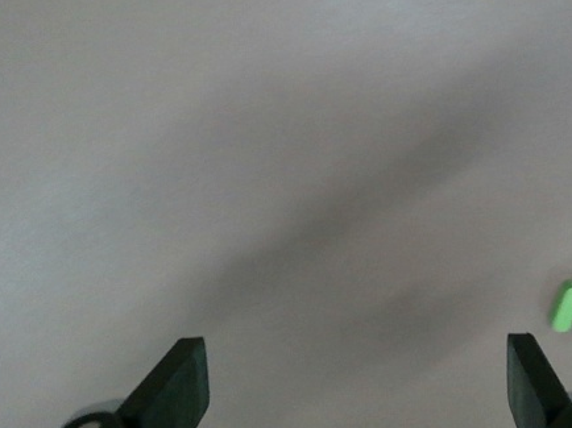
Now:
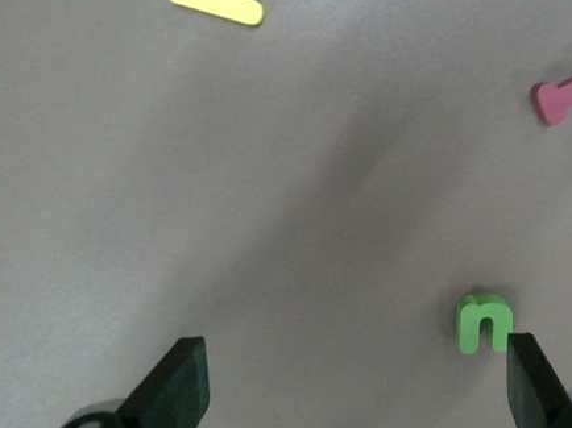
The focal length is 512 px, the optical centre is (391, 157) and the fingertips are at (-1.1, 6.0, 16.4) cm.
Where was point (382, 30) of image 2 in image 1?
out of view
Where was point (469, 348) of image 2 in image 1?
[562, 327]
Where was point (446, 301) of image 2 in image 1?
[550, 282]
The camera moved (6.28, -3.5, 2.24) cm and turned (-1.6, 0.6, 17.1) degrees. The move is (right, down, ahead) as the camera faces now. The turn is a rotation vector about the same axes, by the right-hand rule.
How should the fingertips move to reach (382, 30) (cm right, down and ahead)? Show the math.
In image 1: out of view, so can't triangulate
Estimated depth ≈ 19.3 cm
Right of the camera = (x - centre x) × depth / focal length = (382 - 391) × 19.3 / 512 = -0.3 cm
Down from the camera = (y - centre y) × depth / focal length = (30 - 157) × 19.3 / 512 = -4.8 cm
From the fingertips = (right, down, depth) - fingertips = (-0.3, -4.8, 19.3) - (-1.1, 6.0, 16.4) = (0.8, -10.8, 2.9) cm
If I closed now, would that point be between the fingertips? no
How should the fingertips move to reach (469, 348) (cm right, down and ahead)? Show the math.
In image 1: (562, 327)
Lens distortion: small
Without the rotation = (562, 327) rotated by (1.6, -0.6, -17.1) degrees = (595, 255)
Disparity in x = 595 - 469 = 126 px
Pixels from centre = 595 - 391 = 204 px
Depth = (focal length × move right - pixels from centre × move ahead) / disparity = (512 × 6.28 - 204 × 2.24) / 126 = (3215.36 - 456.96) / 126 = 2758.4 / 126 = 21.9 cm
Right of the camera = (x - centre x) × depth / focal length = (469 - 391) × 21.9 / 512 = 3.3 cm
Down from the camera = (y - centre y) × depth / focal length = (348 - 157) × 21.9 / 512 = 8.2 cm
From the fingertips = (right, down, depth) - fingertips = (3.3, 8.2, 21.9) - (-1.1, 6.0, 16.4) = (4.4, 2.2, 5.5) cm
If I closed now, would that point be between the fingertips? no
